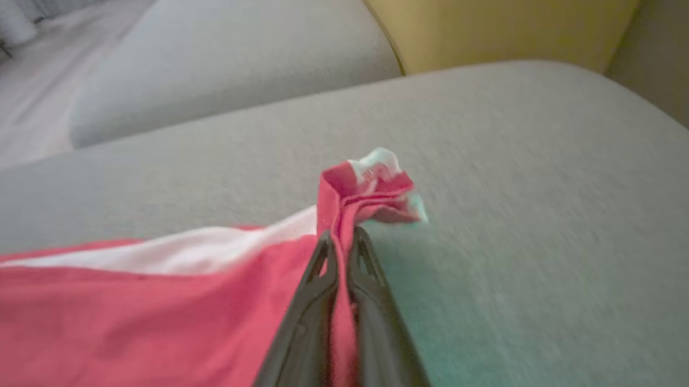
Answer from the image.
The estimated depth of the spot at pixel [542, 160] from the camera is 21.9 cm.
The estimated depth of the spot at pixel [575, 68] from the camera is 31.8 cm.
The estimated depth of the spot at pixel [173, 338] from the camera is 15.4 cm.
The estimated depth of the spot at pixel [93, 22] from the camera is 234.8 cm.
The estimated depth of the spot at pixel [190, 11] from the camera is 65.6 cm.
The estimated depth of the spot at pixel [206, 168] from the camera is 25.4 cm.
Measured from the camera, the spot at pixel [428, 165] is 22.5 cm away.
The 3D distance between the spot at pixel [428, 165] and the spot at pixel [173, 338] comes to 19.5 cm.
